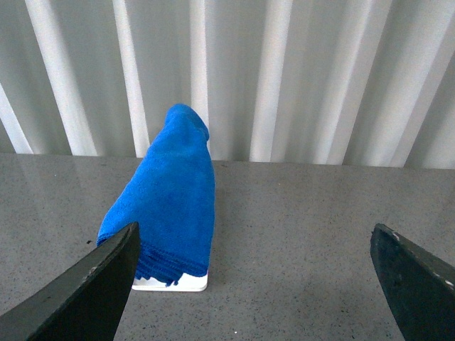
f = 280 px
The along-axis distance from the fingertips to the towel at (168,197) works out to 186mm.
With the gripper as reference, the towel at (168,197) sits to the left.
